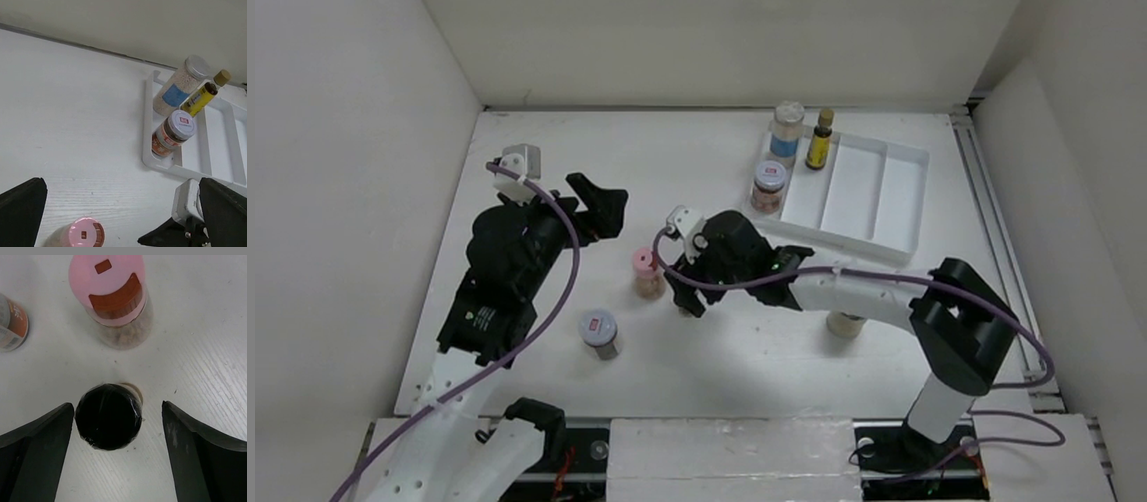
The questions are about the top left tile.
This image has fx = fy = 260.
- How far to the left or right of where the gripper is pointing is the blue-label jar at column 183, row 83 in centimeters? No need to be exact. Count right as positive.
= 12
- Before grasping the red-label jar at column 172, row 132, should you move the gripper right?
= Yes
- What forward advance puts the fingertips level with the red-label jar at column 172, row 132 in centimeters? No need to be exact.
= 27
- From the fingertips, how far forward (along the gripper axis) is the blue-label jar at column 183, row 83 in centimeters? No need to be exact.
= 38
